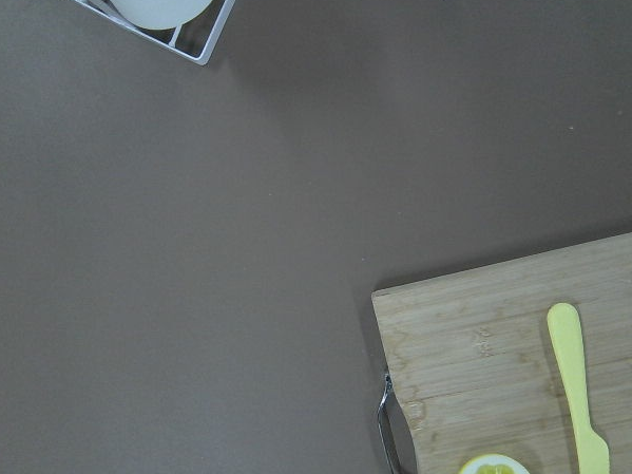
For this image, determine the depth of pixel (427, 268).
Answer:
About 37.3 cm.
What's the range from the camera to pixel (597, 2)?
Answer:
Roughly 35.5 cm from the viewpoint.
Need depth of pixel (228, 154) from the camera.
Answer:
That's 38.0 cm.
